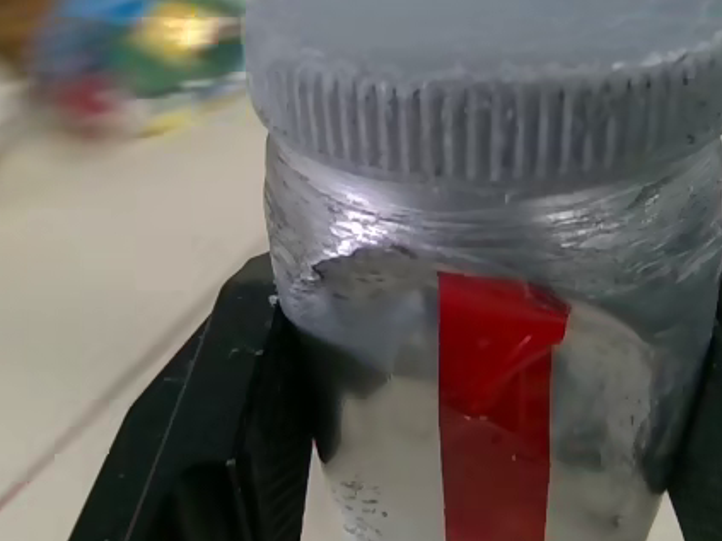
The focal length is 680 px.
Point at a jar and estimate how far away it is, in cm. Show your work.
Position in the image: (497, 447)
Edge pixels: (275, 277), (717, 277)
Size in pixels = 717 - 275 = 442 px
True size ≈ 4.4 cm
Distance = focal length × true size / size in pixels = 680 × 4.4 / 442 = 6.8 cm
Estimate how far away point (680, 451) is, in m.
0.076
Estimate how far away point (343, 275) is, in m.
0.063
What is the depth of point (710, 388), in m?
0.070
